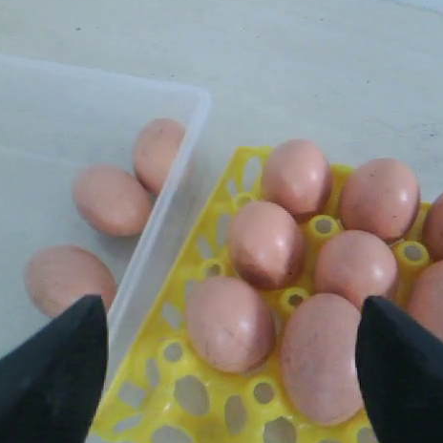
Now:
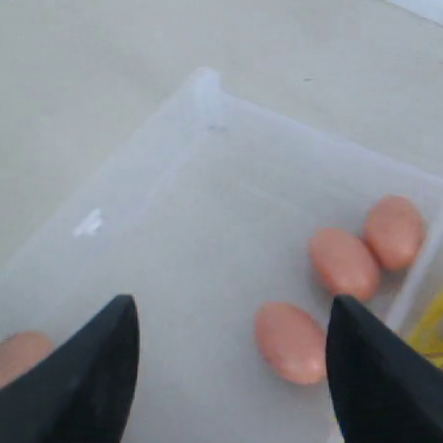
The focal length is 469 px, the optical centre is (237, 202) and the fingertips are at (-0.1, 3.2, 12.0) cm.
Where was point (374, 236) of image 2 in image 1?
[138, 164]
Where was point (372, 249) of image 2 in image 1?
[139, 177]
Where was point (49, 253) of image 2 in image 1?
out of view
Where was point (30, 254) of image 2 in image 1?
out of view
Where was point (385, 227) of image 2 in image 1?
[144, 151]
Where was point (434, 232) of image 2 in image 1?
[187, 141]
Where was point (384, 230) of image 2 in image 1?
[144, 154]
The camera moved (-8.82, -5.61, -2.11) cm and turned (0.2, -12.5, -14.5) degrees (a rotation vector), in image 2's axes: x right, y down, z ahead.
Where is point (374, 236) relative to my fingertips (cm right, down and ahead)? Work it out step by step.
Match in image 1: (138, 164)
Lens distortion: small
With the camera's turn undone = (138, 164) rotated by (-0.2, 12.5, 14.5) degrees = (253, 156)
Parallax in x = 253 - 374 = -121 px
Pixels from centre = 253 - 237 = 16 px
Depth = (focal length * move right - pixels from centre * move ahead) / parallax = (469 * (-8.82) - 16 * (-2.11)) / (-121) = (-4136.58 - (-33.76)) / (-121) = -4102.82 / (-121) = 33.9 cm
Right of the camera = (x - centre x) * depth / focal length = (374 - 237) * 33.9 / 469 = 9.9 cm
Down from the camera = (y - centre y) * depth / focal length = (236 - 202) * 33.9 / 469 = 2.5 cm
Offset = (right, down, depth) - fingertips = (9.9, 2.5, 33.9) - (-0.1, 3.2, 12.0) = (10.0, -0.7, 21.9) cm
Between the fingers? no
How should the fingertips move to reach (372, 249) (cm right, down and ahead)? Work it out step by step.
Match in image 1: (139, 177)
Lens distortion: small
With the camera's turn undone = (139, 177) rotated by (-0.2, 12.5, 14.5) degrees = (251, 169)
Parallax in x = 251 - 372 = -121 px
Pixels from centre = 251 - 237 = 14 px
Depth = (focal length * move right - pixels from centre * move ahead) / parallax = (469 * (-8.82) - 14 * (-2.11)) / (-121) = (-4136.58 - (-29.54)) / (-121) = -4107.04 / (-121) = 33.9 cm
Right of the camera = (x - centre x) * depth / focal length = (372 - 237) * 33.9 / 469 = 9.8 cm
Down from the camera = (y - centre y) * depth / focal length = (249 - 202) * 33.9 / 469 = 3.4 cm
Offset = (right, down, depth) - fingertips = (9.8, 3.4, 33.9) - (-0.1, 3.2, 12.0) = (9.9, 0.2, 21.9) cm
Between the fingers? no
